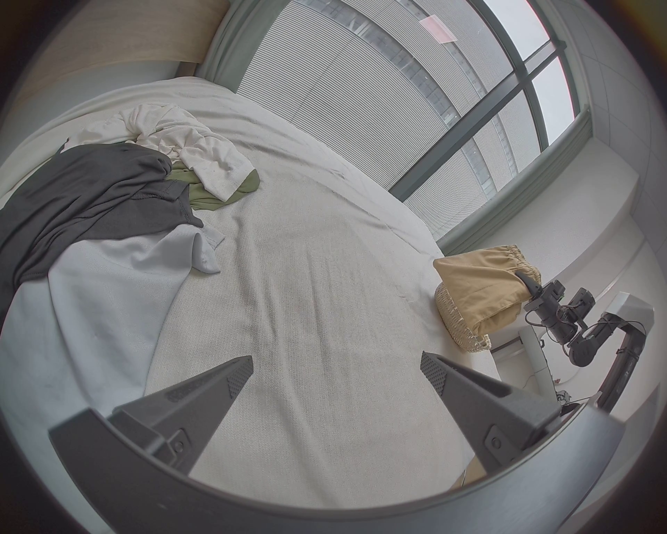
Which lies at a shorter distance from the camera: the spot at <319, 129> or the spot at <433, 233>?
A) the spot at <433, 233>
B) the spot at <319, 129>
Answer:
B) the spot at <319, 129>
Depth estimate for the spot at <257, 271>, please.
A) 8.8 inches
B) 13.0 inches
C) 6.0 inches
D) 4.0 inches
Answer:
A) 8.8 inches
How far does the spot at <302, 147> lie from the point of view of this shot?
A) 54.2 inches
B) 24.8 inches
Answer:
B) 24.8 inches
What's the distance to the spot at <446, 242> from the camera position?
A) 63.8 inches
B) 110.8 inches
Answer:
A) 63.8 inches
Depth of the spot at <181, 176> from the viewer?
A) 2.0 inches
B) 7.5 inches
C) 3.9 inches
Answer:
B) 7.5 inches
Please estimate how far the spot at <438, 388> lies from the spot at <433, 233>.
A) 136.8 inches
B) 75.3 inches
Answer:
B) 75.3 inches
